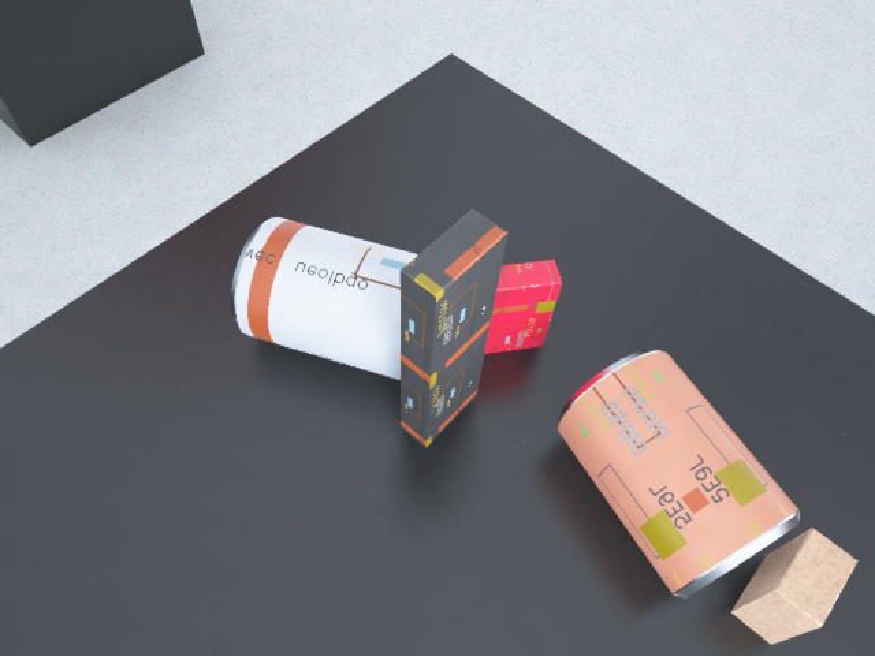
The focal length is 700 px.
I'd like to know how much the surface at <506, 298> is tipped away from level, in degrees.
90°
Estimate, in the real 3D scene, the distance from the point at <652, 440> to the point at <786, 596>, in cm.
9.0 cm
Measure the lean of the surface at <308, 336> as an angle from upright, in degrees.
12°
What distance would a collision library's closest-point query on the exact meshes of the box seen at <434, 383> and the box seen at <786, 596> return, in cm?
18.0 cm
